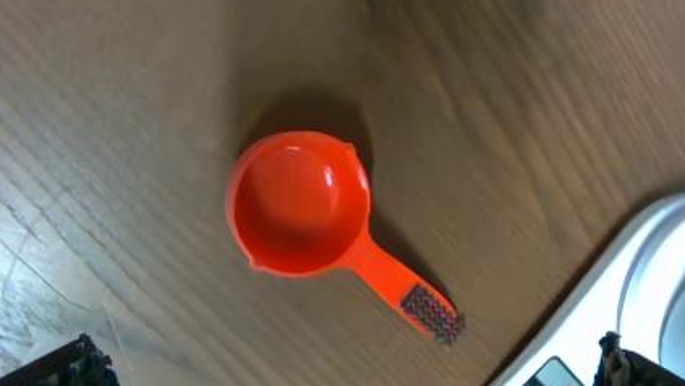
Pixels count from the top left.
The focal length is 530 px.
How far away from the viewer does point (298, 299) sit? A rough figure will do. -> 26 cm.
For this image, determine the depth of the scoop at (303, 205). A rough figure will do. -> I'd say 25 cm.
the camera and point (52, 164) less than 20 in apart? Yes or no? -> yes
